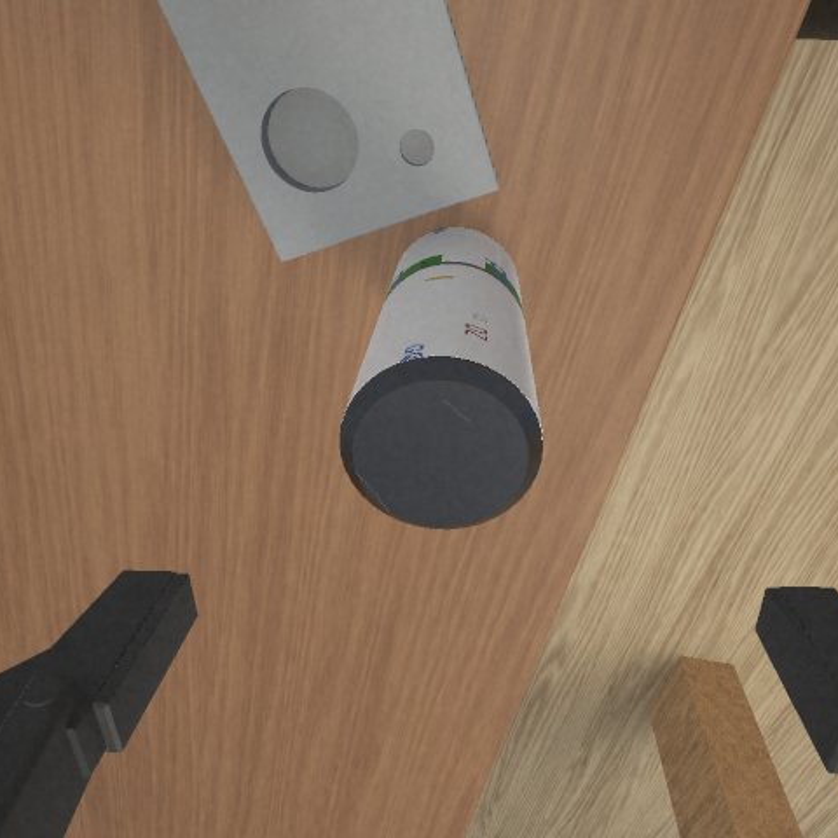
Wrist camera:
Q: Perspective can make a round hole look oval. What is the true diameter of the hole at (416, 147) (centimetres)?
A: 1.3
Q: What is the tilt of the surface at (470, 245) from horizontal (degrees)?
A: 90
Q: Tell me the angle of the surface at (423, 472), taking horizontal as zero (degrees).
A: 0
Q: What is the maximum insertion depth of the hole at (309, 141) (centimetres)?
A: 1.0
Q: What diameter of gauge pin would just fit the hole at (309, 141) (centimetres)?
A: 3.5
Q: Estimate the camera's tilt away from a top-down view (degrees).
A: 31
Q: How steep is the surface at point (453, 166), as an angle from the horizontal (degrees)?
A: 0
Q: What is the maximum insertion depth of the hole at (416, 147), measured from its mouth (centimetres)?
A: 0.4
